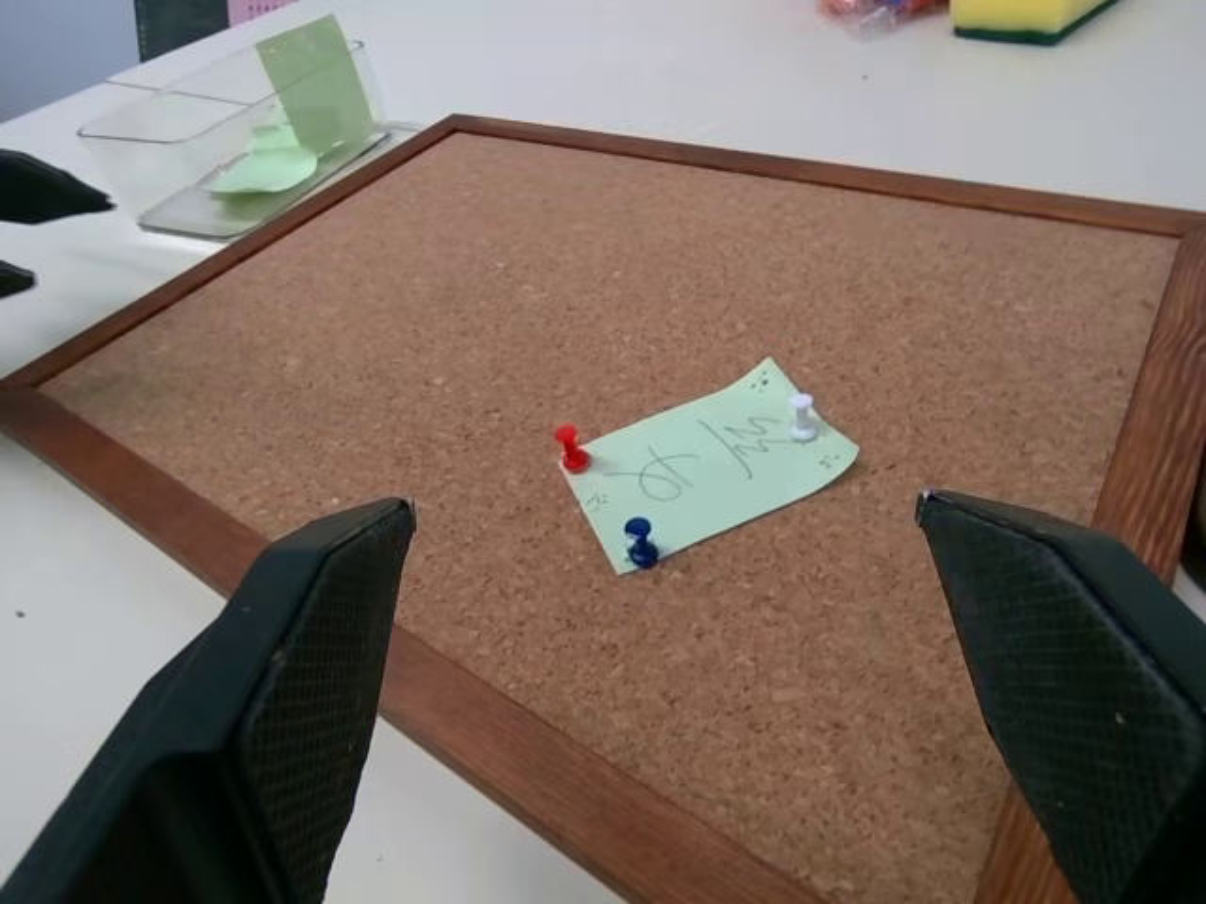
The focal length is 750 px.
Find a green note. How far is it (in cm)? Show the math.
Pixel: (707, 462)
Edge pixels: (588, 521), (816, 413)
Span in pixels = √((816 - 588)² + (521 - 413)²) = 252 px
Actual span ≈ 7.2 cm
Distance from the camera = focal length · actual span / span in pixels = 750 · 7.2 / 252 = 21.4 cm
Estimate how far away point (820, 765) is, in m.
0.15
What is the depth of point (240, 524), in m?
0.22
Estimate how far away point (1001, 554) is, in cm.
8.1
